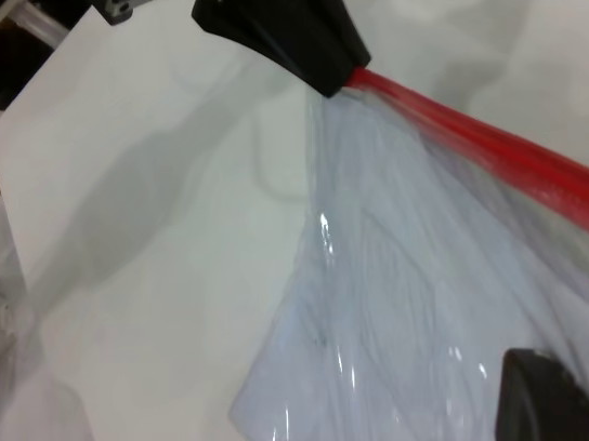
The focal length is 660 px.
[request] The spot at [104, 49] or the spot at [274, 196]: which one is nearer the camera? Use a full sentence.
[reply] Weighing the spot at [104, 49] against the spot at [274, 196] for camera distance, the nearer is the spot at [274, 196].
[request] In three-dimensional space, how far apart are the spot at [13, 22] and the spot at [104, 49]? Use a full sentence.
[reply] As the crow flies, the spot at [13, 22] to the spot at [104, 49] is 66.9 cm.
[request] distance from camera to the spot at [41, 240]? Use a full sentence.
[reply] The camera depth at the spot at [41, 240] is 63.3 cm.
[request] Now determine: the spot at [227, 381] or the spot at [13, 22], which is farther from the camera? Use a full sentence.
[reply] Of the spot at [227, 381] and the spot at [13, 22], the more remote from the camera is the spot at [13, 22].
